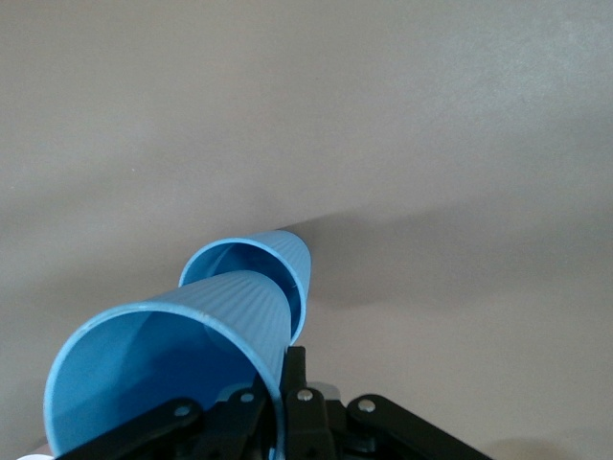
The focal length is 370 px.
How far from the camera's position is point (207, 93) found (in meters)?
0.31

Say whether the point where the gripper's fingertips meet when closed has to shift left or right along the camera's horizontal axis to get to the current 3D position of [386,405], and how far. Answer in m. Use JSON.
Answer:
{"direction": "right", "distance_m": 0.034}

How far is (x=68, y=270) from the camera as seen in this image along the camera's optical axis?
1.208ft

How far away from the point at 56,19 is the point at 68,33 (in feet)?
0.05

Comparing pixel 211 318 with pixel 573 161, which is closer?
pixel 211 318

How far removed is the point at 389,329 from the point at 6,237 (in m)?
0.39

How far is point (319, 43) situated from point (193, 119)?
0.12 meters

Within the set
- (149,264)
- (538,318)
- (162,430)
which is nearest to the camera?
(162,430)

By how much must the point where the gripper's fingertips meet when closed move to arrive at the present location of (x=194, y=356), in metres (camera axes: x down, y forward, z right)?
(0.008, 0.036, -0.051)

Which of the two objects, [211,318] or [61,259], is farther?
[61,259]

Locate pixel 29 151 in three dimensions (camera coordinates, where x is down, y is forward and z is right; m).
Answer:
(-0.076, 0.350, -0.267)

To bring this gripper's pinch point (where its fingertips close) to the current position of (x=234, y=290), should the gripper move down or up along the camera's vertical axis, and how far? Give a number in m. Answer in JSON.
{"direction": "up", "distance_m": 0.035}

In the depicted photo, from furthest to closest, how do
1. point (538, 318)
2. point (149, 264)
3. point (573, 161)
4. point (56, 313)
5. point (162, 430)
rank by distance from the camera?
point (56, 313)
point (149, 264)
point (538, 318)
point (573, 161)
point (162, 430)

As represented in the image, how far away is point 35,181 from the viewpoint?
355 millimetres

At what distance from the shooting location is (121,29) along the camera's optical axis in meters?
0.31

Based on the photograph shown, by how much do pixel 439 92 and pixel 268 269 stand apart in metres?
0.20

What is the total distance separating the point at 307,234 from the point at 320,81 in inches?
4.97

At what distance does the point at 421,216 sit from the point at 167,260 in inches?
9.21

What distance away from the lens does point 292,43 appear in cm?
29.7

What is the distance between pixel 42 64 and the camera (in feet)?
1.09

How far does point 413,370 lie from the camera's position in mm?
332

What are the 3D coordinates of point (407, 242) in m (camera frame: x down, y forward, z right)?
(0.010, 0.312, 0.083)

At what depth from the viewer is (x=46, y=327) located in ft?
1.26

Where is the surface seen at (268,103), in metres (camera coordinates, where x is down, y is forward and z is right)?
(-0.106, 0.308, -0.033)

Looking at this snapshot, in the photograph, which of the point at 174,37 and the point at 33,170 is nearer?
the point at 174,37

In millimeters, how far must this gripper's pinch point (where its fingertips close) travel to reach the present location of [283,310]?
34

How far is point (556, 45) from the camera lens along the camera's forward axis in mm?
268
